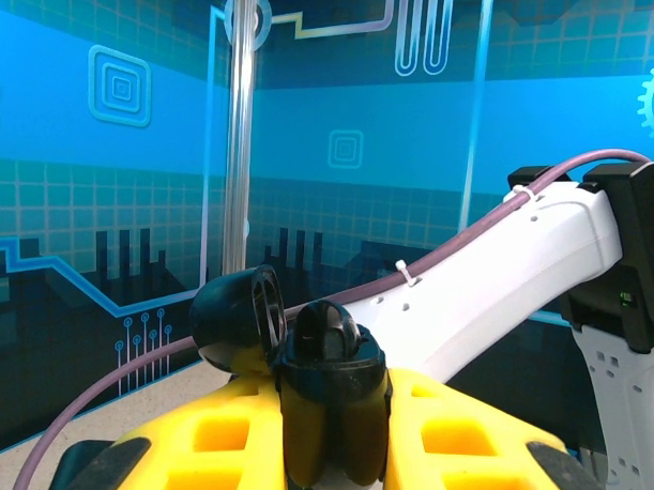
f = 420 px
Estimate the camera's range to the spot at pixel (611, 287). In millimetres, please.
264 millimetres
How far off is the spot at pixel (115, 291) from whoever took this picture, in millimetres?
732 millimetres
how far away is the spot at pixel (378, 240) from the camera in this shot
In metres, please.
0.819 metres
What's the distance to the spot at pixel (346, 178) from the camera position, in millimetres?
838 millimetres
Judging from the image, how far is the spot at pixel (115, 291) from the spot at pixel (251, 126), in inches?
17.5 inches
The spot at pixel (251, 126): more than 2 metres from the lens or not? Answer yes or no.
No
